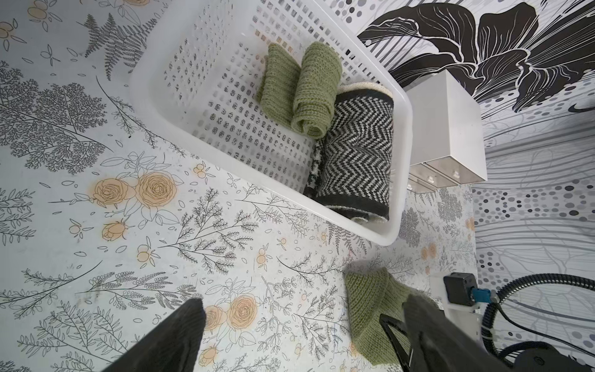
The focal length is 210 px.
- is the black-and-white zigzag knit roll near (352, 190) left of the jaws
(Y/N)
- N.
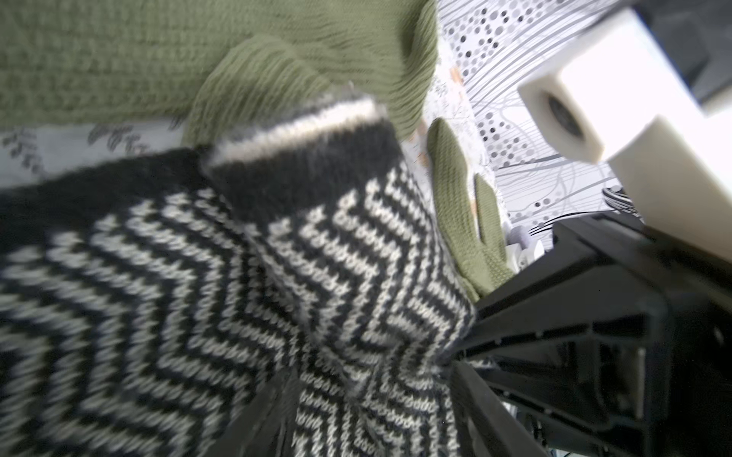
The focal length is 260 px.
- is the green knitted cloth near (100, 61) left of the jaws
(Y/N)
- Y.
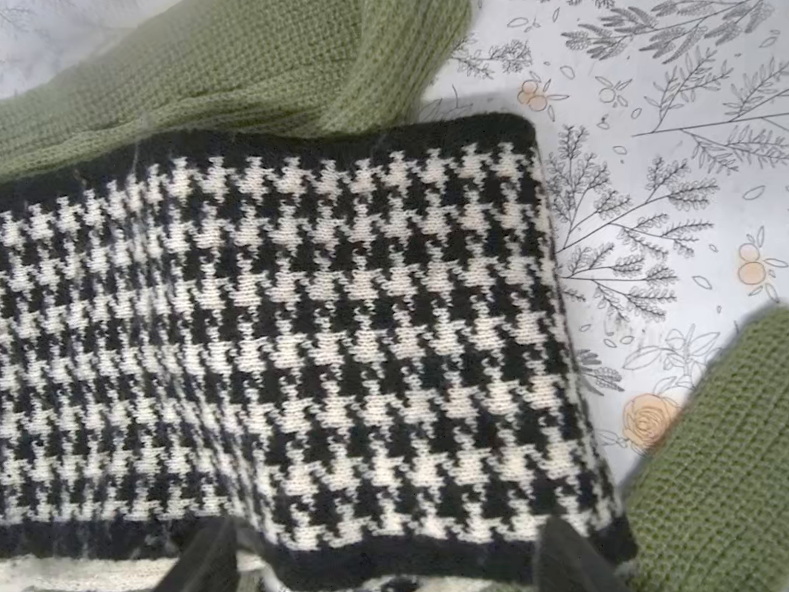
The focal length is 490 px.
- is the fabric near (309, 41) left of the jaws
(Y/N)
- Y.
